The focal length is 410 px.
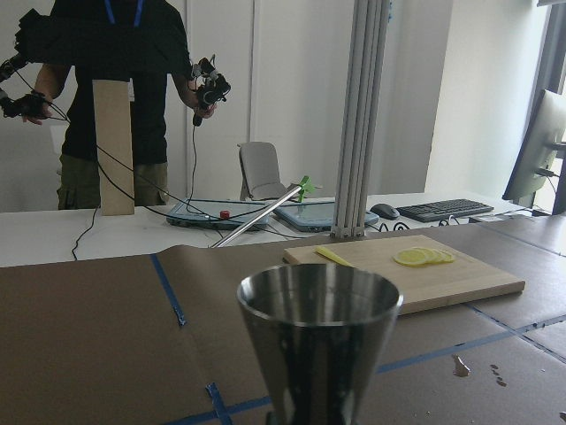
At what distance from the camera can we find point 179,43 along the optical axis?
1.19m

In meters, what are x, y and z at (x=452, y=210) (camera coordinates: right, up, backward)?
(0.627, 0.017, -1.527)

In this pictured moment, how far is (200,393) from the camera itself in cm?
39.2

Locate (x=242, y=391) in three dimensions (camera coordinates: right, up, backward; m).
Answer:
(-0.039, -0.172, -0.399)

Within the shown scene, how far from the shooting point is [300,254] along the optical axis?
27.84 inches

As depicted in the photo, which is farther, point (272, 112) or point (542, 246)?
point (272, 112)

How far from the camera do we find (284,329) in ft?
0.60

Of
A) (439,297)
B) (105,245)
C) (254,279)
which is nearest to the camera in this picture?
(254,279)

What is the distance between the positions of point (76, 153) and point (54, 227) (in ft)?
1.62

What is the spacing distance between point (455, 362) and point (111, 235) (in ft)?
2.93

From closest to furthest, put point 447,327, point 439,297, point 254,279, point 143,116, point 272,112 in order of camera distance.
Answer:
point 254,279 < point 447,327 < point 439,297 < point 143,116 < point 272,112

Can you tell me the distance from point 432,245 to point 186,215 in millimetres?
699

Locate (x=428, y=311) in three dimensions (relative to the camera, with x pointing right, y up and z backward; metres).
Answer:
(0.205, -0.136, -0.582)

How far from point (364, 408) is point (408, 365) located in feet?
0.30

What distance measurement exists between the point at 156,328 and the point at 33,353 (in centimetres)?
12.7

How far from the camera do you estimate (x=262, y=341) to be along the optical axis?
0.20m

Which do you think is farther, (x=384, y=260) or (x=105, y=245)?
(x=105, y=245)

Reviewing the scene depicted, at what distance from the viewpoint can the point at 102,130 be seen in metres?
1.17

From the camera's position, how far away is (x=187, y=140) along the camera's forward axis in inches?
100.76

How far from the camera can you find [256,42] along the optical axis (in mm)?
2583

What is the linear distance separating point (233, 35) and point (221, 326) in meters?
2.37

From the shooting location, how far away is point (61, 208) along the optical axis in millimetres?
1555

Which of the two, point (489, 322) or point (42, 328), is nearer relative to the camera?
point (42, 328)
